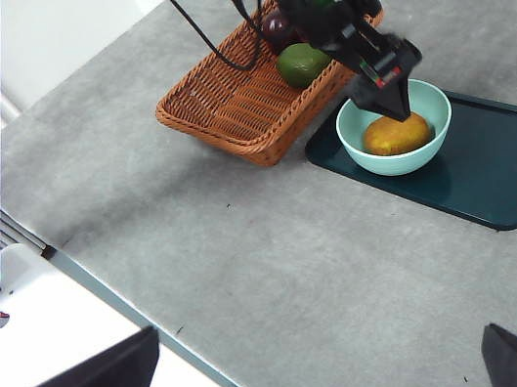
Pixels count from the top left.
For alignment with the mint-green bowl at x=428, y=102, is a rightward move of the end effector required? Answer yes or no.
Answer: yes
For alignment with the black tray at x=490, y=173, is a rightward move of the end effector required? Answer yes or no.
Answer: yes
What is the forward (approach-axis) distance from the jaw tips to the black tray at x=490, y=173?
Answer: 13.8 inches
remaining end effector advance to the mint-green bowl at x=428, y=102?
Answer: 15.8 inches
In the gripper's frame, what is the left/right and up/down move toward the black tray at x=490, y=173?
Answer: right: 7.0 inches, down: 1.5 inches
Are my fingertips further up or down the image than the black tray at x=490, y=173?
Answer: down
